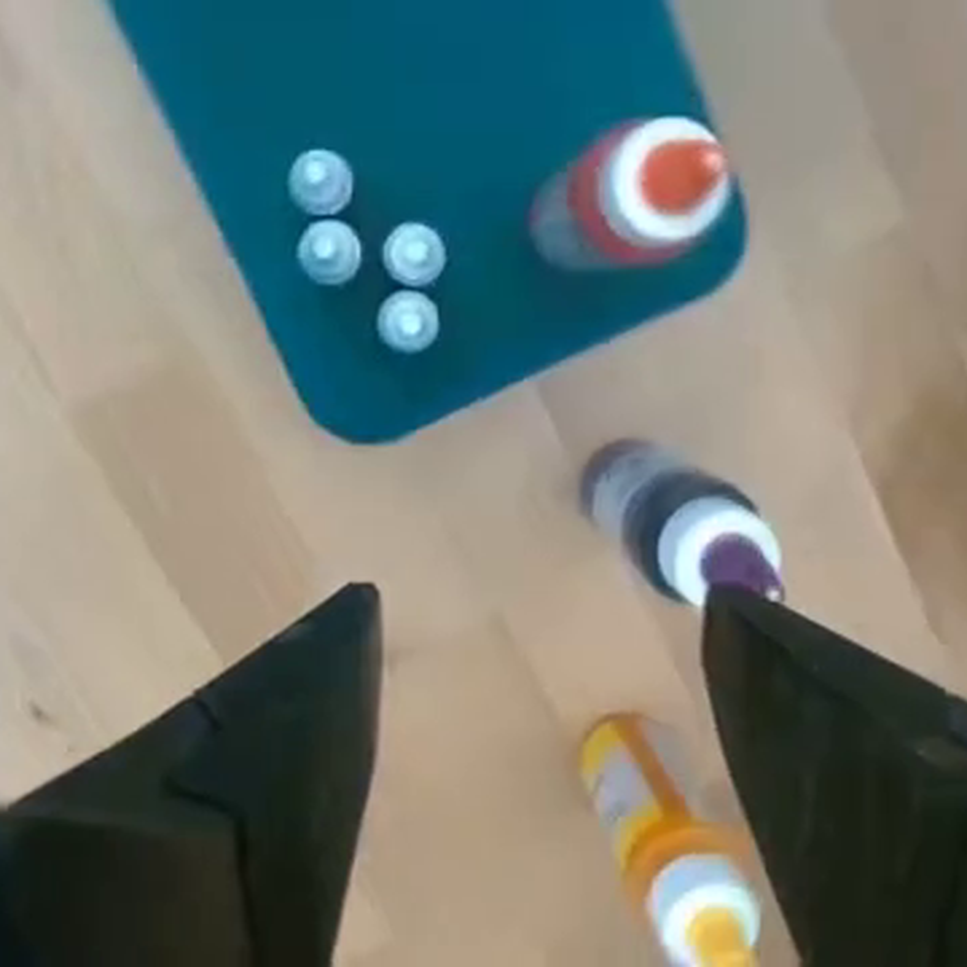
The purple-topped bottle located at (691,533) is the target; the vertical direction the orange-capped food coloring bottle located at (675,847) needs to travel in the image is up.
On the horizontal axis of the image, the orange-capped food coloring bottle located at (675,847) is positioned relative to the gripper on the right.
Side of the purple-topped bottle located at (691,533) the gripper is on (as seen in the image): left
